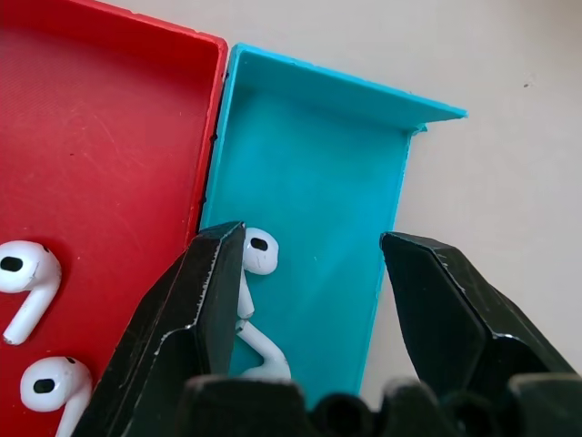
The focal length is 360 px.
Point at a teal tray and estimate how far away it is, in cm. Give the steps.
Position in the image: (309, 137)
Endpoints: (271, 341), (351, 76)
Span in pixels = √((351 - 271)² + (341 - 76)²) = 277 px
Actual span ≈ 8.8 cm
Distance = focal length × actual span / span in pixels = 360 × 8.8 / 277 = 11.4 cm
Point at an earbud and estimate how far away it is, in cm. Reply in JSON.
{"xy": [256, 256], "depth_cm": 11.5}
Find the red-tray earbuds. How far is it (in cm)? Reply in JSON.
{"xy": [23, 272], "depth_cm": 9.8}
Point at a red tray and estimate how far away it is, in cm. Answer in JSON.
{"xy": [109, 118], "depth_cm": 11.0}
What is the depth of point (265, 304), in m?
0.123
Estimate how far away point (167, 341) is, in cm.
5.9
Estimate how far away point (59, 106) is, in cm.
10.7
